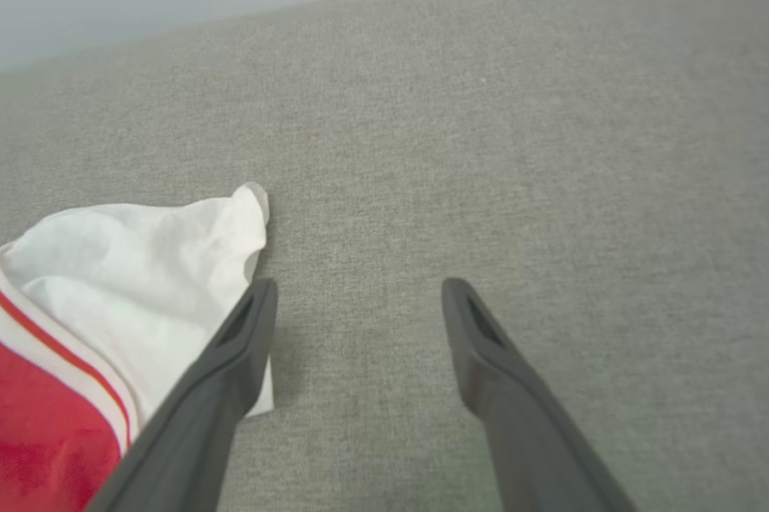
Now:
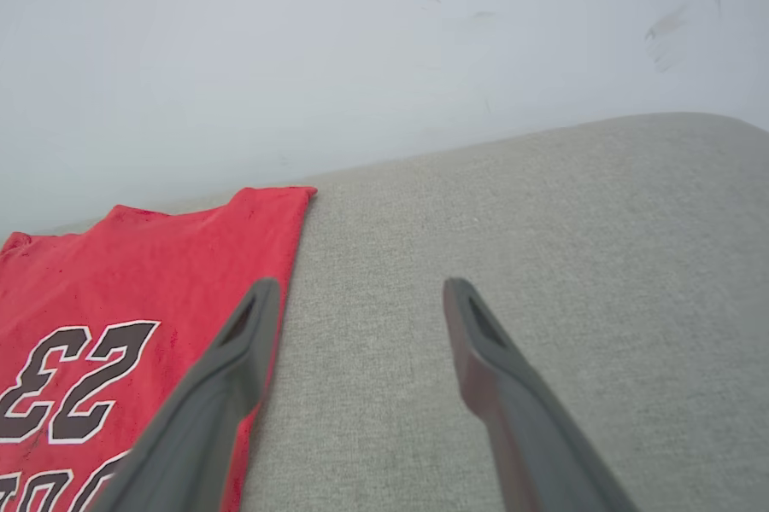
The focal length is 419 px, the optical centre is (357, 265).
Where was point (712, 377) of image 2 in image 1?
[765, 315]
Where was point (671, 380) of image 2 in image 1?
[713, 316]
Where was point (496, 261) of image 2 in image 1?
[505, 142]
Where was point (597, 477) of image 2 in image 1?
on the gripper
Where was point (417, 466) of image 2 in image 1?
[384, 415]
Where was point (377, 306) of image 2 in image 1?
[345, 202]
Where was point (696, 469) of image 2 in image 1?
[728, 433]
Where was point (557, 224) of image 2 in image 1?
[592, 90]
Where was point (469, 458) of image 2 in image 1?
[449, 408]
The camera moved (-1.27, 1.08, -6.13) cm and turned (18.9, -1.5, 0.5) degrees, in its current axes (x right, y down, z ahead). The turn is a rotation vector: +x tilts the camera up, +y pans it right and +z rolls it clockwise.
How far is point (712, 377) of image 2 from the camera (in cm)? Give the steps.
In image 1: (765, 315)
Lens distortion: too large to triangulate
Depth ≈ 19.3 cm
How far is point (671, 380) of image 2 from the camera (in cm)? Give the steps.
In image 1: (713, 316)
Lens distortion: too large to triangulate
Depth ≈ 19.6 cm
